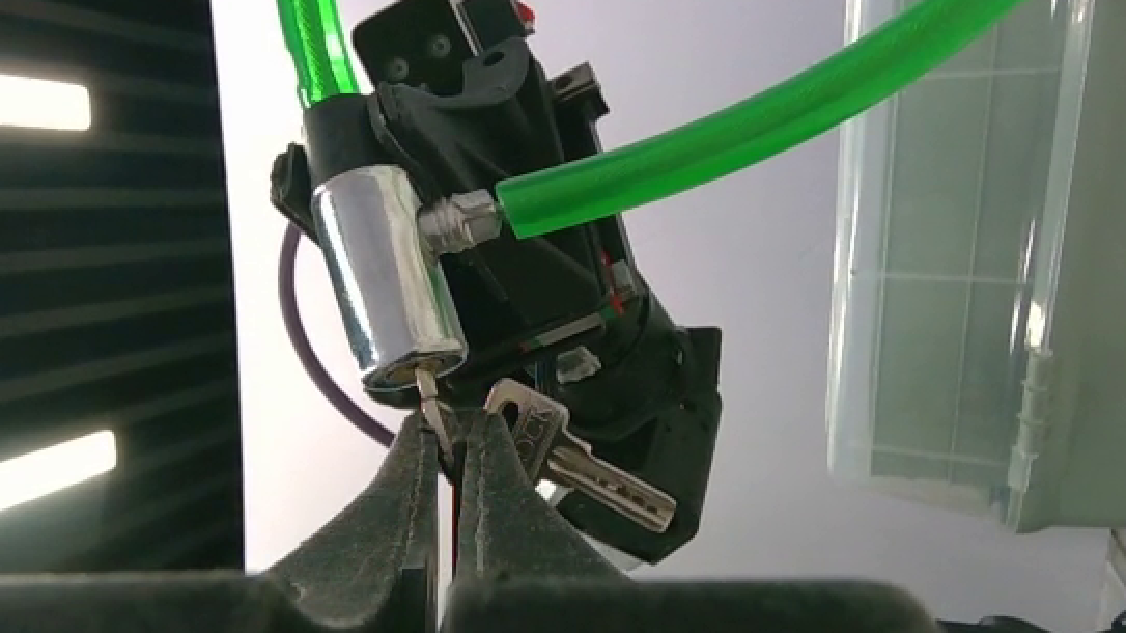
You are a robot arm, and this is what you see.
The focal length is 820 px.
### Pulling the cylinder at <382, 277> toward the side edge of the photo it's farthest from: right or left?
Right

### If the camera had to face away from the cylinder at <382, 277>, which way would it rotate, right or left?
Right

